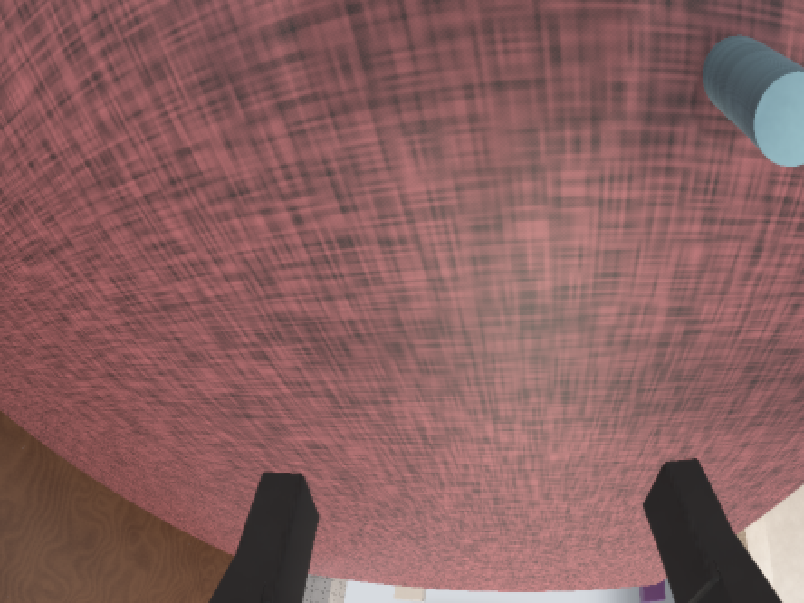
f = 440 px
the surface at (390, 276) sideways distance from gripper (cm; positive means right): -2.6
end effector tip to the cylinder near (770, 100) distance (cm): 10.2
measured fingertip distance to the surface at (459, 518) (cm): 25.1
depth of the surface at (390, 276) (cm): 13.5
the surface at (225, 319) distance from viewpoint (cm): 15.9
